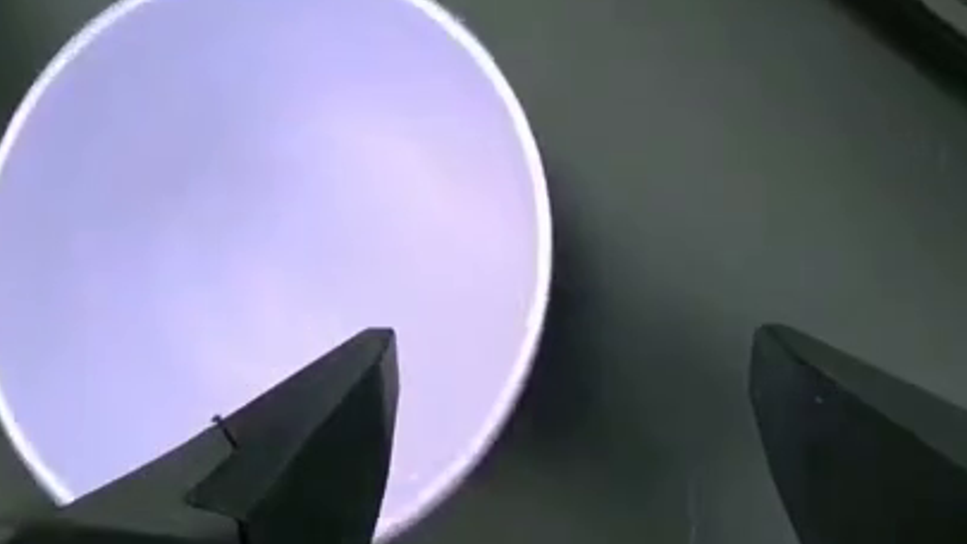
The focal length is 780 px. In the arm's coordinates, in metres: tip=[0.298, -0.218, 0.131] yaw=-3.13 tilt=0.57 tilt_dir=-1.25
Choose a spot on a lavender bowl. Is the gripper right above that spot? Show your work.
Lavender bowl: pixel (268, 187)
Spot straight below the gripper: (614, 358)
Gap right in the image ≈ -0.110 m
Gap up in the image ≈ 0.055 m
Image right, in the arm's axes = (cos(yaw), sin(yaw)) = (cos(-3.13), sin(-3.13)) = (-1.000, -0.012)
Image up, in the arm's axes = (-sin(yaw), cos(yaw)) = (0.012, -1.000)
Move = gap right × image right + gap up × image up = -0.110 × (-1.000, -0.012) + 0.055 × (0.012, -1.000) = (0.111, -0.054) m
New position = tip + move = (0.298, -0.218) + (0.111, -0.054) = (0.409, -0.272) m
Length of the move = √(0.111² + (-0.054)²) = 0.123 m
Lined up (within 0.02 m)? 0.123 ≥ 0.02, so no
